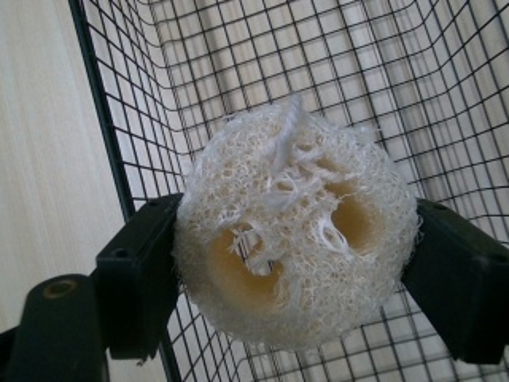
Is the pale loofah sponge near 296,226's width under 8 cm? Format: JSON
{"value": true}
